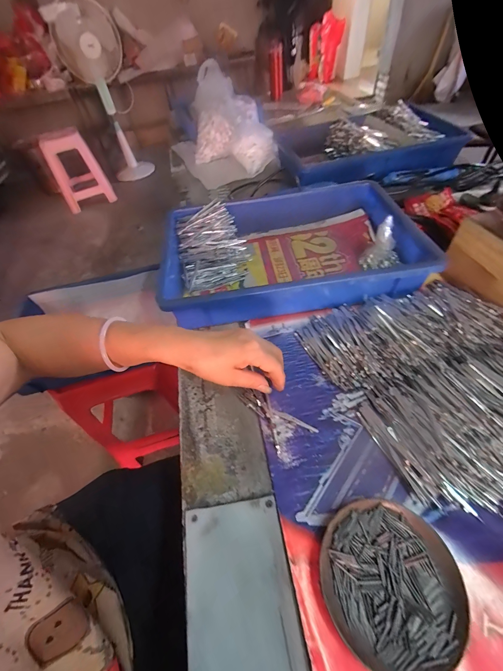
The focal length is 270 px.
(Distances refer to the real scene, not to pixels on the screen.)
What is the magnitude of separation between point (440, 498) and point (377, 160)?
72.4cm

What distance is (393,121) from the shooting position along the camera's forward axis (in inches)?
29.99

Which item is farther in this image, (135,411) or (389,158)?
(135,411)

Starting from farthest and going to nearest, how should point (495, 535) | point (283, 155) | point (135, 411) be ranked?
point (135, 411) → point (283, 155) → point (495, 535)

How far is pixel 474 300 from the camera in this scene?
0.41 m

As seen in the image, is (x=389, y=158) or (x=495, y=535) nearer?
(x=495, y=535)

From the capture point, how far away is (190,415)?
0.36m

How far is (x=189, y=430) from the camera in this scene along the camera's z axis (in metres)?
0.35

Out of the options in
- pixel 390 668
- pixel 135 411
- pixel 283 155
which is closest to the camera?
pixel 390 668

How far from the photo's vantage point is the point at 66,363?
31.7 cm

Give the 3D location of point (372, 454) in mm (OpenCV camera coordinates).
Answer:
(139, 137, 312)

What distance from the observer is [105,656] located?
246 mm

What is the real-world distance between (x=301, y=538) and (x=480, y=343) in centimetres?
32.4

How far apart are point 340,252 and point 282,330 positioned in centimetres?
22.8

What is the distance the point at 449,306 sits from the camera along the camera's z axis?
393mm

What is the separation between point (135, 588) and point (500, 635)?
383mm

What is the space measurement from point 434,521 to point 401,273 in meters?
0.31

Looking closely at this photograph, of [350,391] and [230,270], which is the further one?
[230,270]

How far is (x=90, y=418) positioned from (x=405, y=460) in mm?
703

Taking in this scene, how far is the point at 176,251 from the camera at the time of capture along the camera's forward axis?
0.52 meters

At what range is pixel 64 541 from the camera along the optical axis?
1.106 feet

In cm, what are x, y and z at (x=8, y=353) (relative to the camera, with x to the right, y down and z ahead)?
(-25.7, 1.9, 28.6)

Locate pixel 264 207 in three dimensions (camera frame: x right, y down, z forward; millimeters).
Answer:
(28, -283, 596)
